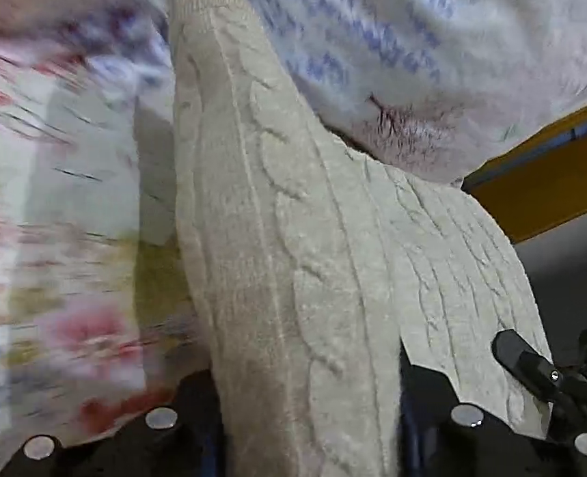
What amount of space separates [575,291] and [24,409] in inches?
149.85

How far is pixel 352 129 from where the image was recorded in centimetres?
33.4

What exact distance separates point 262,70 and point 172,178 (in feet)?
0.351

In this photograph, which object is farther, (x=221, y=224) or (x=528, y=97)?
(x=528, y=97)

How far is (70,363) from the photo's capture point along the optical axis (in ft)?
0.421

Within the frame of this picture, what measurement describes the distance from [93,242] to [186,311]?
0.050 meters

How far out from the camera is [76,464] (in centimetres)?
7.2

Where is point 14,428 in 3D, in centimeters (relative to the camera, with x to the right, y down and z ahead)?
(-8.9, 6.0, 10.2)

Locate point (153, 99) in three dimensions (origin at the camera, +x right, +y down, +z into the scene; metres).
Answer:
(-0.074, -0.072, 0.203)

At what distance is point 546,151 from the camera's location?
149.3cm

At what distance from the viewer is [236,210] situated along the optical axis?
8.9cm

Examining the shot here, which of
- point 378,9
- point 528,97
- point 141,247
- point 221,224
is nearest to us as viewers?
point 221,224

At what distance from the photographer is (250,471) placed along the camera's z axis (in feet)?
0.263

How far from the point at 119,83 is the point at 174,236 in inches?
3.25

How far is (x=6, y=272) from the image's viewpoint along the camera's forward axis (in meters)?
0.121

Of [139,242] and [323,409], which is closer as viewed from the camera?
[323,409]

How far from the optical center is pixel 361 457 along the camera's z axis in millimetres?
79
